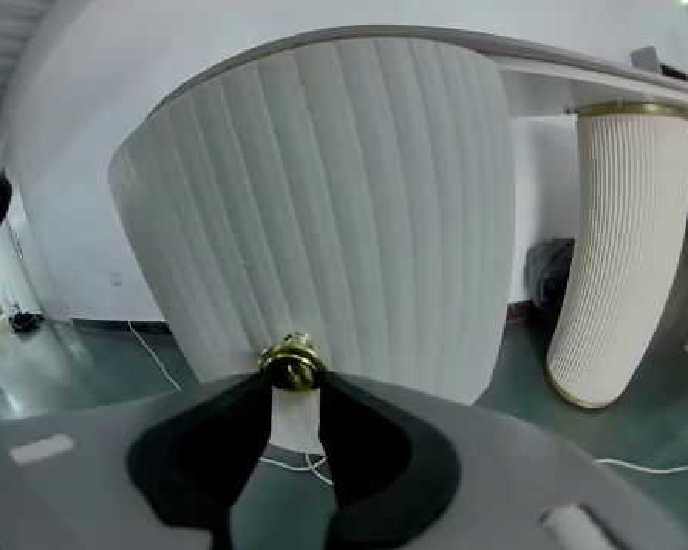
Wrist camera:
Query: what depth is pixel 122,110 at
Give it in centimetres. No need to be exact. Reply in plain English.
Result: 58cm or so.
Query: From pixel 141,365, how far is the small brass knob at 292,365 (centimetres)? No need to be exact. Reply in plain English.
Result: That's roughly 138cm.
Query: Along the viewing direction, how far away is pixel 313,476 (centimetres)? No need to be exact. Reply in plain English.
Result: It's about 52cm away.
